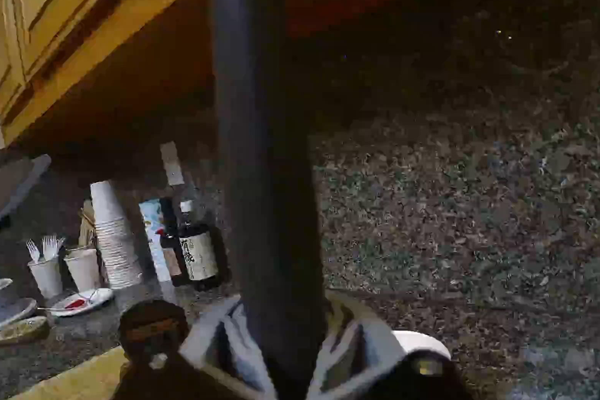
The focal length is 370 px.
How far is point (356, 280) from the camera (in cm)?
65.3
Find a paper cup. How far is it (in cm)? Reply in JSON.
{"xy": [81, 262], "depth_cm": 99.2}
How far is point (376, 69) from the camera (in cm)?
54.1
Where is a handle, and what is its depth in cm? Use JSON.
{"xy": [265, 167], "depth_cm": 7.8}
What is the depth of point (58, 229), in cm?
110.9
